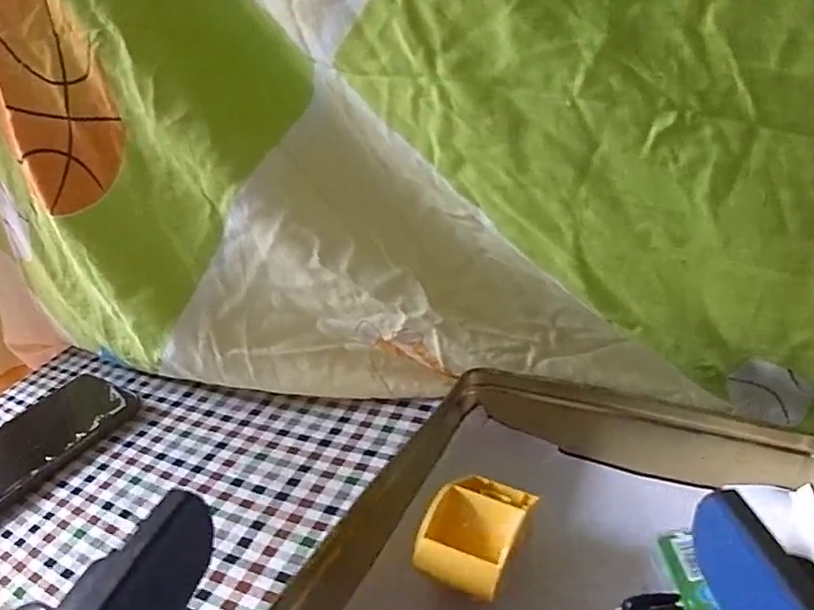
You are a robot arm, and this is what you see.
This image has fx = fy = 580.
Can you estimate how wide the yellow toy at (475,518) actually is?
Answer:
approx. 3.4 centimeters
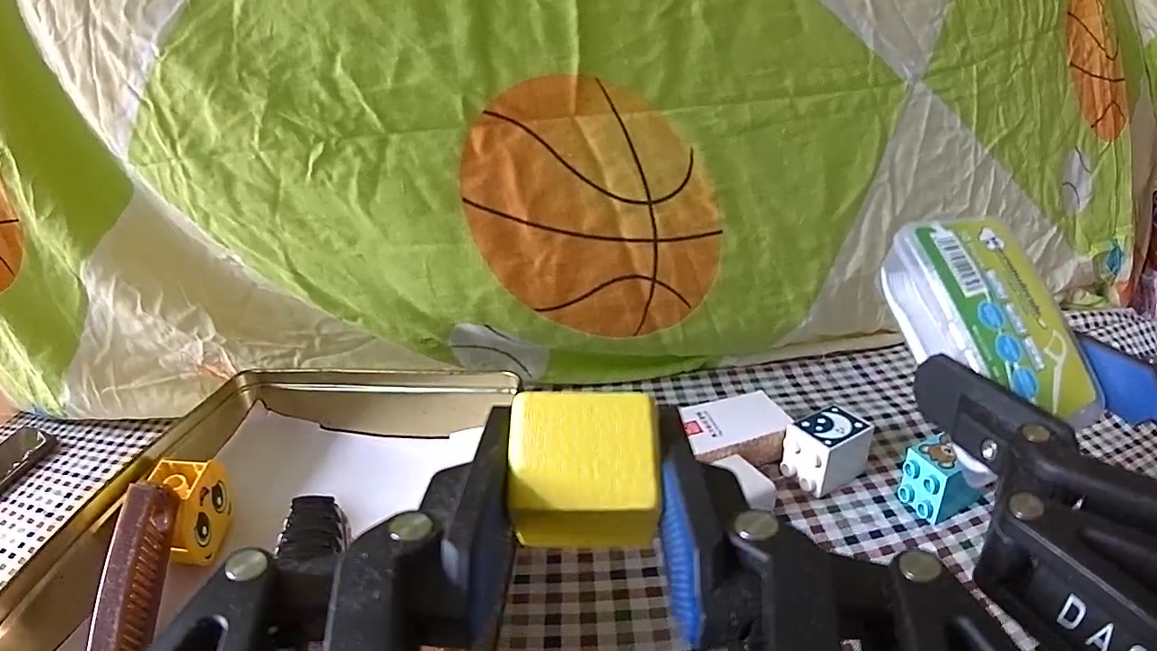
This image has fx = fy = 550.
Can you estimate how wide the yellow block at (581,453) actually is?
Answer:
approx. 2.7 centimeters
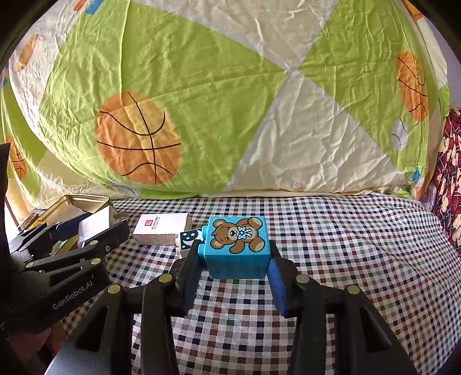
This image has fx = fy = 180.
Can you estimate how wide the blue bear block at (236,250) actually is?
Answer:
approx. 4.2 centimeters
